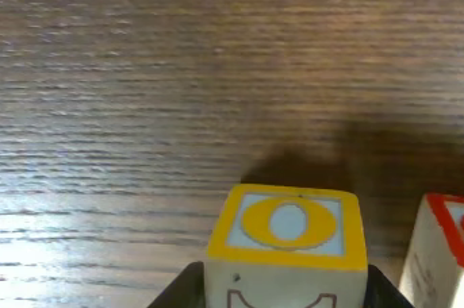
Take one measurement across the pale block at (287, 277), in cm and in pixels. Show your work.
Actual size ≈ 2.8 cm
Edges: (204, 277), (365, 277)
Size in the image = 365 - 204 = 161 px
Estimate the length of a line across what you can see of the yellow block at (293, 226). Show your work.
Actual size ≈ 2.9 cm
Edges: (217, 221), (362, 231)
Size in the image = √((362 - 217)² + (231 - 221)²) = 145 px
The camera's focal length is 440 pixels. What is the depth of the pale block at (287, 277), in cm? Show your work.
Distance = focal length · actual size / size in the image = 440 · 2.8 / 161 = 7.7 cm
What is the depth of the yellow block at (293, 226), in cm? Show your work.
Distance = focal length · actual size / size in the image = 440 · 2.9 / 145 = 8.8 cm
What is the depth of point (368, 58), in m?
0.096
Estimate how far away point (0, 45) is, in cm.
10.1
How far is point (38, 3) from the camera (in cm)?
9.7
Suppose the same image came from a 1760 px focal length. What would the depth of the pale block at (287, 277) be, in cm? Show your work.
Distance = focal length · actual size / size in the image = 1760 · 2.8 / 161 = 30.6 cm
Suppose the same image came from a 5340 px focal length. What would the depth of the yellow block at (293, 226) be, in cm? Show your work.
Distance = focal length · actual size / size in the image = 5340 · 2.9 / 145 = 106.8 cm
